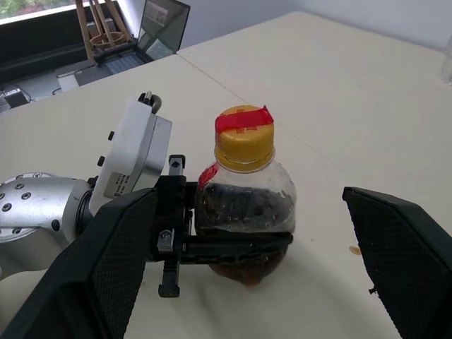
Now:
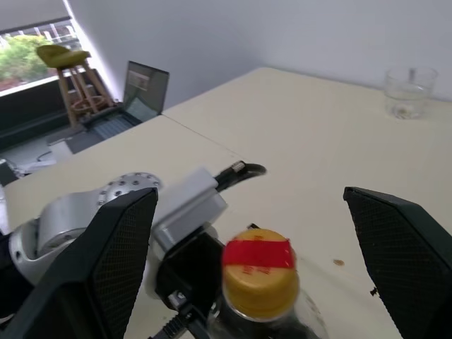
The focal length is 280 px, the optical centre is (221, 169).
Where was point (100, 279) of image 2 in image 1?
on the gripper
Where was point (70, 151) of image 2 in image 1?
[77, 84]
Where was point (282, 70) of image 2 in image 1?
[321, 18]
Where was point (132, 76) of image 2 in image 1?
[150, 8]
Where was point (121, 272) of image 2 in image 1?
on the gripper
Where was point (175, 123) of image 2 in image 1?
[189, 64]
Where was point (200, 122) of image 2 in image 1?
[218, 66]
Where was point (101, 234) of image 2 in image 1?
on the gripper
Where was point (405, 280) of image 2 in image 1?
on the gripper
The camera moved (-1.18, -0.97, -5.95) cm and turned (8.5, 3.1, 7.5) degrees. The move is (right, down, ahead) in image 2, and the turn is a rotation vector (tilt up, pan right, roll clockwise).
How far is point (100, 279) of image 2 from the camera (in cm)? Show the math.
Same point in image 1: it moves with the camera, so can't triangulate
Depth ≈ 6.1 cm
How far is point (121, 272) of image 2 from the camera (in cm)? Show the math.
Same point in image 1: it moves with the camera, so can't triangulate
Depth ≈ 7.1 cm
